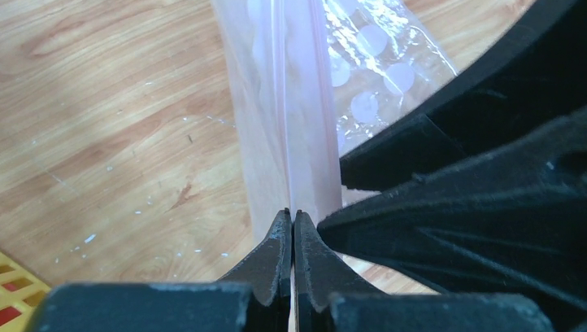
Give me the range from the camera to the point at (x=335, y=170). In cm, please. 14.9 centimeters, roughly.
what is distance of the point at (x=67, y=214) to the camera
In cm, please. 26.1 centimeters, roughly.
Is the point at (x=33, y=5) nearer the camera than the point at (x=6, y=317), or is it the reverse? The point at (x=6, y=317), by the look of it.
Kindly provide the distance between the point at (x=224, y=251) and the point at (x=6, y=317). In cm, please. roughly 14.0 centimeters
